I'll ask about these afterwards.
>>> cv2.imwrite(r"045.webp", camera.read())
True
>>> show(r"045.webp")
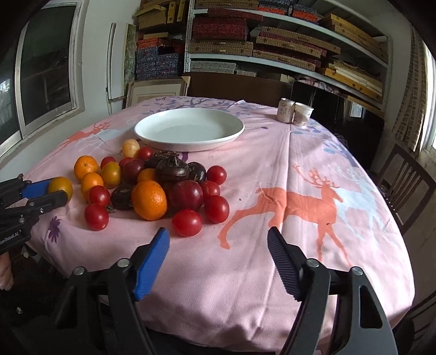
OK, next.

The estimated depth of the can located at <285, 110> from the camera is 54.9 centimetres.
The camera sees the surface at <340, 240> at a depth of 16.9 centimetres.
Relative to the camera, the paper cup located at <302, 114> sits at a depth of 52.5 centimetres.
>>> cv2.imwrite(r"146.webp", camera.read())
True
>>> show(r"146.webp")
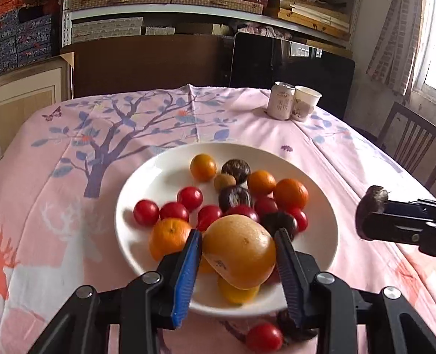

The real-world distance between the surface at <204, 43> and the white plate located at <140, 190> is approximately 111.0 centimetres.
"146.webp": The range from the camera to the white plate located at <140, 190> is 26.7 centimetres.
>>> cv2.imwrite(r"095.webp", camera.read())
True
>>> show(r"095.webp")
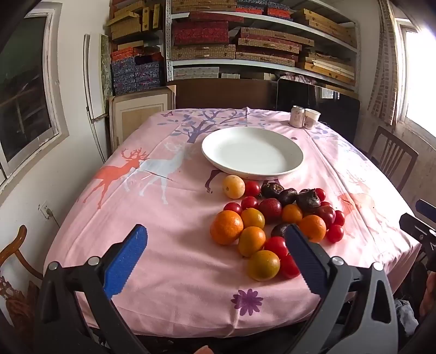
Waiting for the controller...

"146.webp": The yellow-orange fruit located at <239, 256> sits 11.3 centimetres from the camera.
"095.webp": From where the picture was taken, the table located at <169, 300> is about 15.0 centimetres away.
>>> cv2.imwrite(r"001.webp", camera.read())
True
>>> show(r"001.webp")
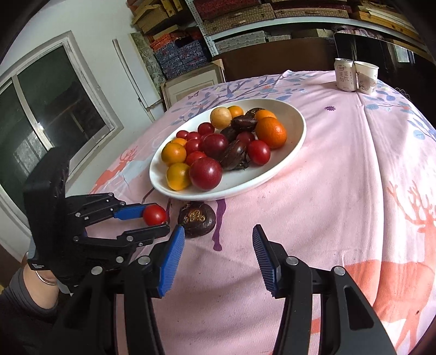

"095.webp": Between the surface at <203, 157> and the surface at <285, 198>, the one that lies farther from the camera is the surface at <203, 157>.
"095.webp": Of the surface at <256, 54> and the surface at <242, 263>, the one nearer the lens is the surface at <242, 263>.
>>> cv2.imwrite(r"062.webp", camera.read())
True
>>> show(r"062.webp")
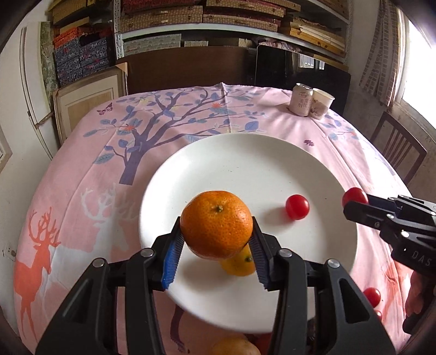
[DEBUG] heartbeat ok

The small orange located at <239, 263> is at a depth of 12.2 centimetres.
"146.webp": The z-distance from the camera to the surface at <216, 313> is 15.3 centimetres.
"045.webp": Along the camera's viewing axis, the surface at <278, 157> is 33.4 centimetres out.
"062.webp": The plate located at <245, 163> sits 24.6 centimetres from the camera.
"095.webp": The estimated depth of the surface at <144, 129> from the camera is 59.0 centimetres.
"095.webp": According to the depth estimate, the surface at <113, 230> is 21.9 centimetres from the camera.
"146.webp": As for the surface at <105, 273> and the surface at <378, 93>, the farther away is the surface at <378, 93>.
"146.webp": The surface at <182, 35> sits 103.6 centimetres from the camera.
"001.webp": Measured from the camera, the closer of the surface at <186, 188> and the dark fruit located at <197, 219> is the dark fruit located at <197, 219>.
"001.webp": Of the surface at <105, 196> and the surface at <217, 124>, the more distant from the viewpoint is the surface at <217, 124>.
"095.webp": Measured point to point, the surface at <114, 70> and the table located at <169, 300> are 183.6 centimetres apart.
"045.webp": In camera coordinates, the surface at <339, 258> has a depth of 14.8 centimetres.
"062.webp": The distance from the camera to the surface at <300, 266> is 6.4 centimetres.
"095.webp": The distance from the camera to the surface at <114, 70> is 116.5 centimetres.
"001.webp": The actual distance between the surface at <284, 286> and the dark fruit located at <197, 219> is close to 12.3 centimetres.
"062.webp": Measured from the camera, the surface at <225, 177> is 22.9 centimetres away.
